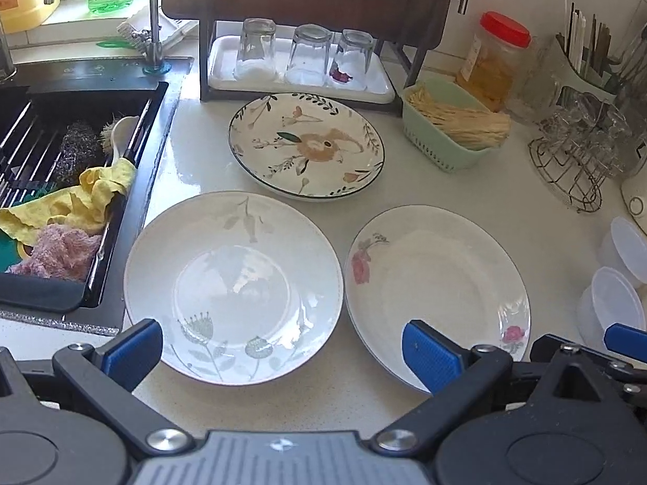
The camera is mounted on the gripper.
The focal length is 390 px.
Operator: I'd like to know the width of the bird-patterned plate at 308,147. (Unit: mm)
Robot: 179mm
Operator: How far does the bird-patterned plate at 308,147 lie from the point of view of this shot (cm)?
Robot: 46.0cm
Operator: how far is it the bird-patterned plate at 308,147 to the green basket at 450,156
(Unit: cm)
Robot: 17.6cm
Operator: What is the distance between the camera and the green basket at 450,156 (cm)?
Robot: 44.3cm
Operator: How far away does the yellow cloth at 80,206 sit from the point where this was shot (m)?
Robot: 0.419m
